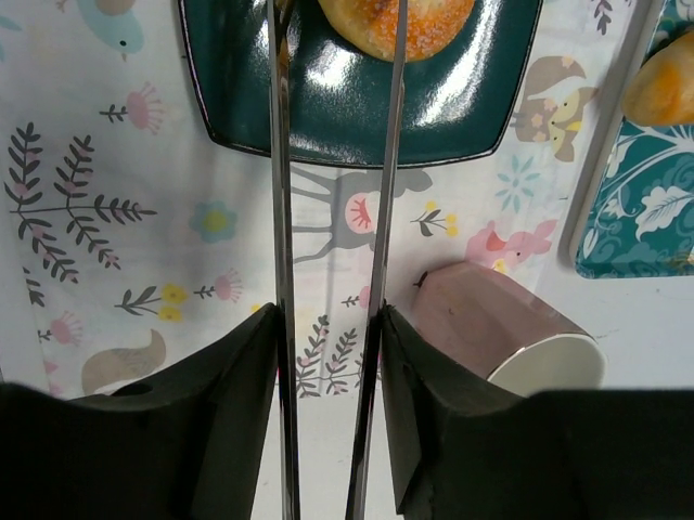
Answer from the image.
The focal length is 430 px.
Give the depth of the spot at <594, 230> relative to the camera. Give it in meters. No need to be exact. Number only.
0.33
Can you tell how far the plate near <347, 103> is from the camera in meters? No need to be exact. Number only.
0.23
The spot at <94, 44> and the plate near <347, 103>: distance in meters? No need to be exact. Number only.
0.12
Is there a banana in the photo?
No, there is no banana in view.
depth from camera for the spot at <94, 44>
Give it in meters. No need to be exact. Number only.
0.20
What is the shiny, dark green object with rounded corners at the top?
A plate
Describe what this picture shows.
A gripper with two long metal fingers is held over a table with a patterned cloth, bread on a dark green plate, more bread on a teal patterned tray, and a pink cup lying on its side.
